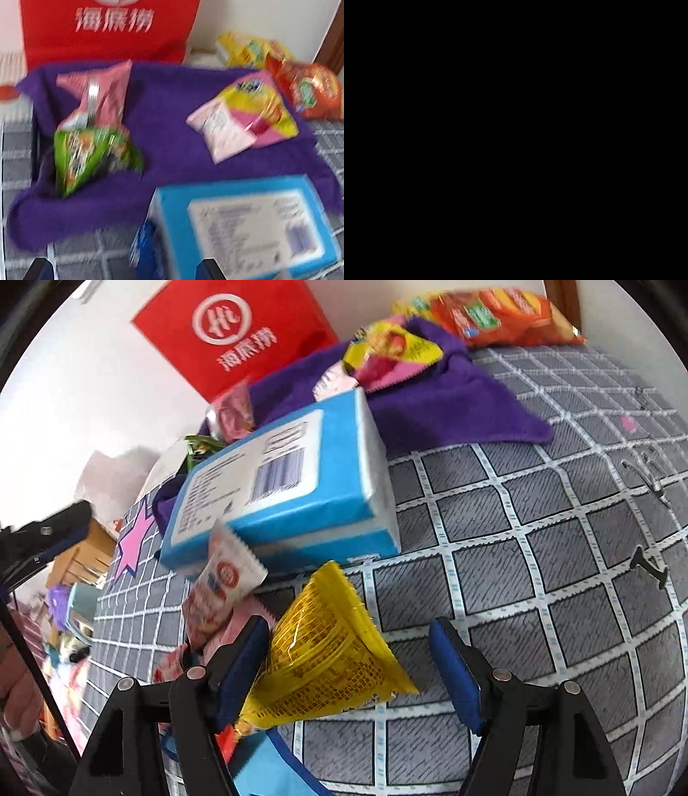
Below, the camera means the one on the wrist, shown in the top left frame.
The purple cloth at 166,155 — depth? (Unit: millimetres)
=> 306 mm
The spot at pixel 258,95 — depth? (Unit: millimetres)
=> 347 mm
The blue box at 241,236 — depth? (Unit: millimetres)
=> 194 mm
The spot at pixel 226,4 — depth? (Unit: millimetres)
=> 503 mm
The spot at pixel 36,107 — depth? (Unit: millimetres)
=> 268 mm
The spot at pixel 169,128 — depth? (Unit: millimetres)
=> 337 mm
